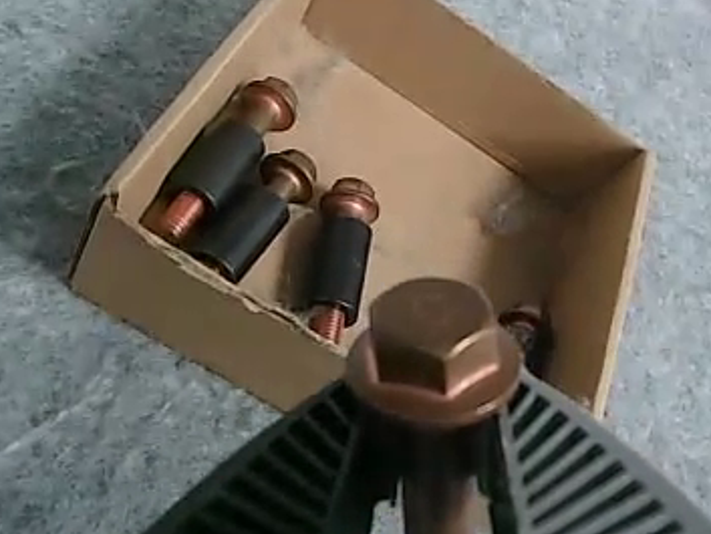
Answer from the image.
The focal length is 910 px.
Which is closer to where the photo was taken from, pixel column 329, row 230 or pixel column 581, row 125? pixel column 329, row 230
Find the distance between pixel column 59, row 154 and the camera. 29.8 centimeters
Given pixel column 57, row 17 and pixel column 701, row 335, return the one closer to the camera. pixel column 57, row 17
Any idea how far pixel column 701, row 335 is from pixel column 57, row 17? 28.8 centimeters
What's the camera's distance to pixel column 158, row 349? 27.6 centimeters
From where this photo was taken, how far away is pixel column 246, row 35? 28.9 centimeters
